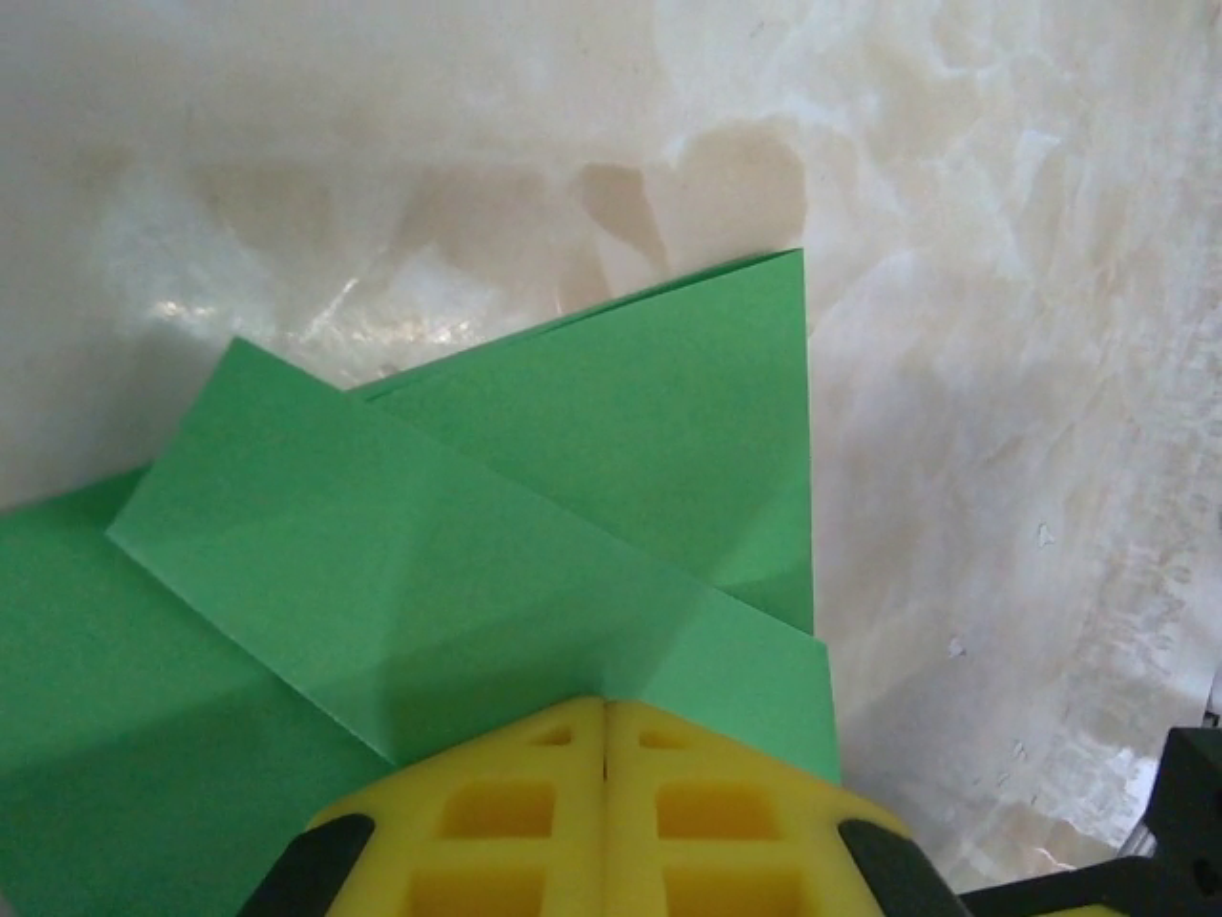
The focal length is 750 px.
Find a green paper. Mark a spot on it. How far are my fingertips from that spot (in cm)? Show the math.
Where the fingertips would meet: at (604, 739), depth ≈ 9.4 cm
Green paper: at (426, 597), depth ≈ 7.0 cm
Forward = object depth - fingertip depth = 7.0 - 9.4 = -2.4 cm
Right of the fingertips ≈ -1.7 cm
Down from the fingertips ≈ -2.2 cm
Distance = √(forward² + right² + down²) = √((-2.4)² + (-1.7)² + (-2.2)²) = 3.7 cm
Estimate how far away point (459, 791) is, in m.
0.070
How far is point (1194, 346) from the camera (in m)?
0.277
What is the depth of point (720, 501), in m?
0.098
